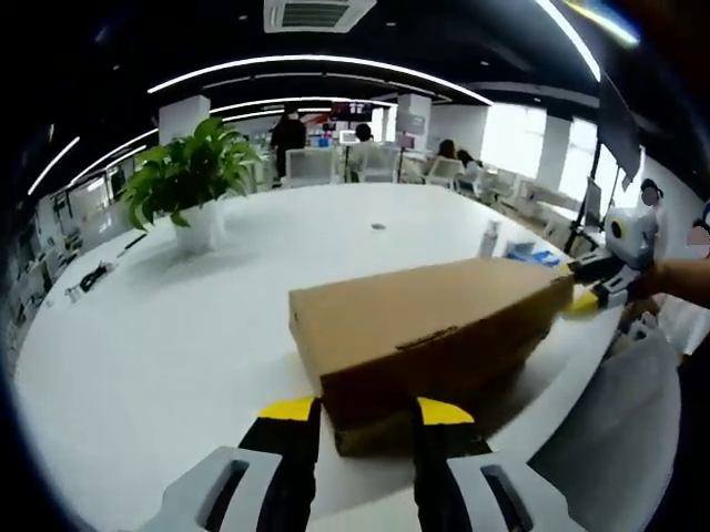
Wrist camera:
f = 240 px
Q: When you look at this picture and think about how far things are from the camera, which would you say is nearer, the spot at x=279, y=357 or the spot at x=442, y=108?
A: The spot at x=279, y=357.
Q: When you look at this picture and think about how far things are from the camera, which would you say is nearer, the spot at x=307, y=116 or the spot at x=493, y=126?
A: The spot at x=493, y=126.
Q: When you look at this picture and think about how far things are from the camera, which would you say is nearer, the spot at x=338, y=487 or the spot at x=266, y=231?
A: The spot at x=338, y=487.
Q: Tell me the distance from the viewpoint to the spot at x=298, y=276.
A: Approximately 41.3 centimeters.
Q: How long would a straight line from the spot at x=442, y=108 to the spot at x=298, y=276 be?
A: It's about 659.7 centimeters.
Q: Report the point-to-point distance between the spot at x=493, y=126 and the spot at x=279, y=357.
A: Somewhere around 573.8 centimeters.
